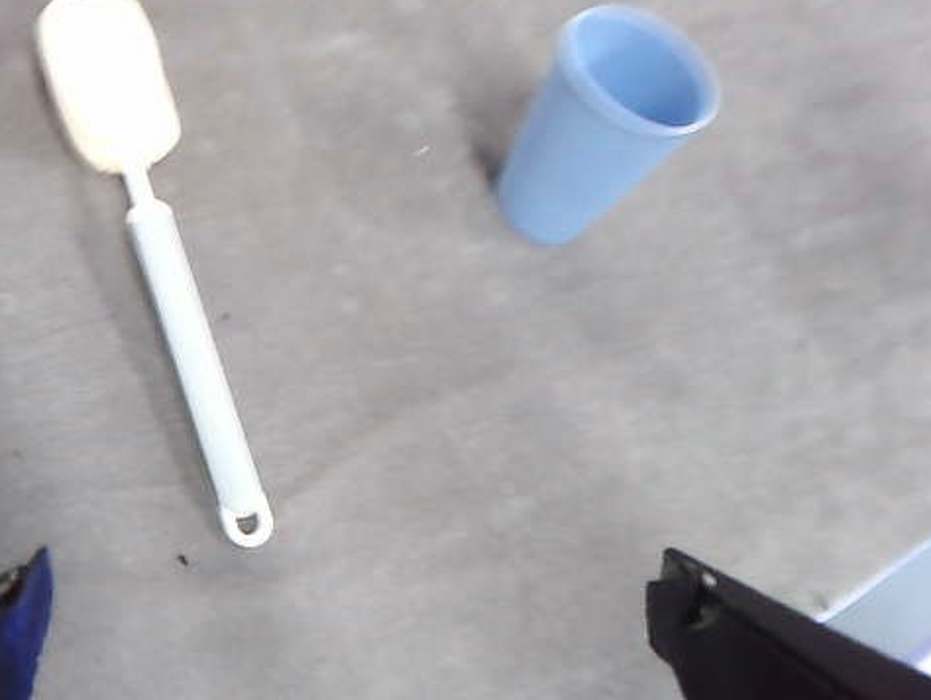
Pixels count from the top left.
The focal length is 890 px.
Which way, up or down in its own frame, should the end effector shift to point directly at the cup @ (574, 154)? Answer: Move up.
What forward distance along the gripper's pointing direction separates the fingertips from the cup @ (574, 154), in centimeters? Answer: Close to 34cm.
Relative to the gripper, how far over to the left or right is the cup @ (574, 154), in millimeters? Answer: 106mm right, approximately.
